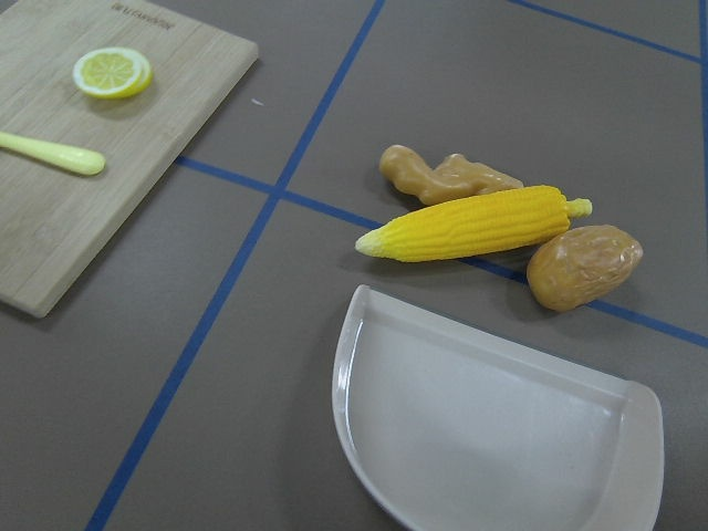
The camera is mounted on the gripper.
Input: Is the spot at (351,501) in front of the spot at (125,257), as seen from the camera? Return JSON.
Output: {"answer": true}
Input: Which has the lower depth value, the spot at (160,45) or the spot at (328,319)? Return JSON.
Output: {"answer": "spot at (328,319)"}
Input: From where this photo was taken, how far away is the spot at (47,16)? Report lengths in meters. No need to be exact. Return JSON.
Output: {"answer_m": 0.51}
Input: Let me know the depth of the spot at (82,101). Report lengths in meters. No need to be exact. Return JSON.
Output: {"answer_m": 0.46}
Input: Estimate the camera's range to the spot at (449,360). Report lengths in meters. No need to be exact. Return JSON.
Output: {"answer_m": 0.39}
Input: Measure the spot at (47,16) to the spot at (82,101), straight line. Report lengths in meters. No need to be exact. Return JSON.
Output: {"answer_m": 0.13}
